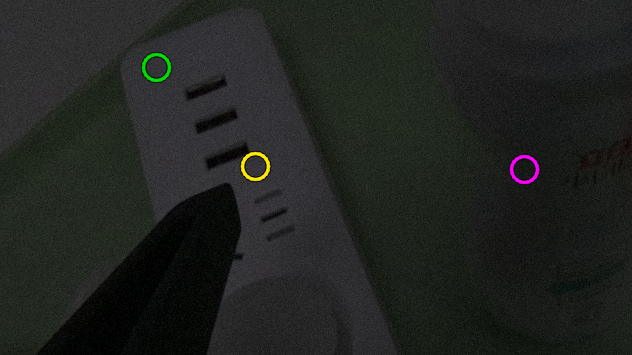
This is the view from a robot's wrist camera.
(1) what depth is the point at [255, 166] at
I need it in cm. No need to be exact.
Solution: About 21 cm.
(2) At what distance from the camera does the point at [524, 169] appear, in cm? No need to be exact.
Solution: About 13 cm.
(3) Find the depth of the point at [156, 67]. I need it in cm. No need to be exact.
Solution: About 25 cm.
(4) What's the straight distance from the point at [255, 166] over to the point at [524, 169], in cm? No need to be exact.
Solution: About 10 cm.
